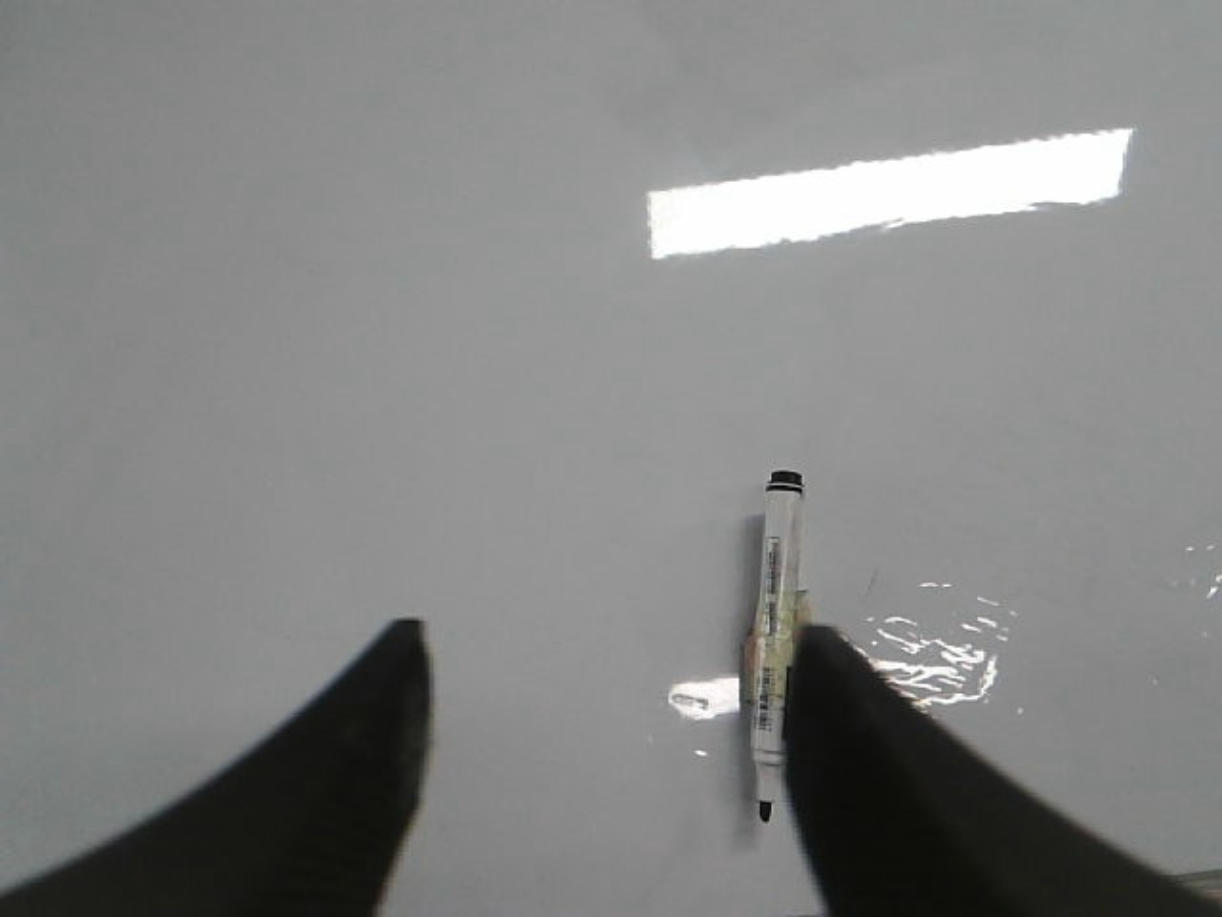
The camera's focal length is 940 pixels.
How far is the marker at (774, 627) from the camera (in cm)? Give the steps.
Real size ≈ 13.4 cm
Endpoints: (758, 808), (788, 473)
Size in the image = √((788 − 758)² + (808 − 473)²) = 336 px
Distance from the camera = focal length × real size / size in the image = 940 × 13.4 / 336 = 37.5 cm
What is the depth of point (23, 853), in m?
0.378
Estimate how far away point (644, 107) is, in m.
0.476
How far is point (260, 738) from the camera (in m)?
0.390
